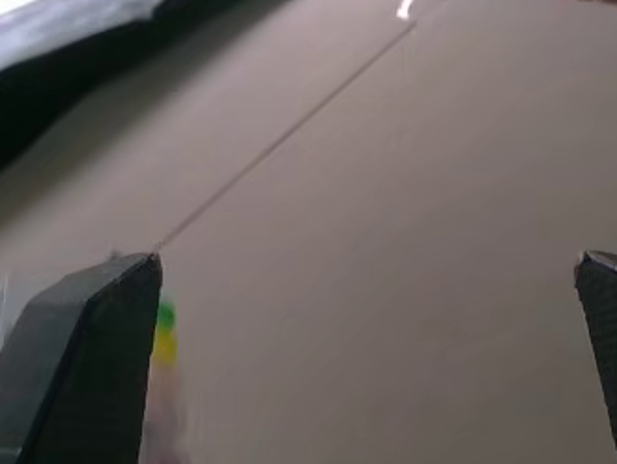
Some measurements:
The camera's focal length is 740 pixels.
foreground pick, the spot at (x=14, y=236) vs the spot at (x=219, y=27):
the spot at (x=14, y=236)
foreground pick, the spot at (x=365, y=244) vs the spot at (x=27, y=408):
the spot at (x=27, y=408)
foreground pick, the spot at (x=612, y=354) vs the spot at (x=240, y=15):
the spot at (x=612, y=354)
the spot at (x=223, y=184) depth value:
37.9 cm
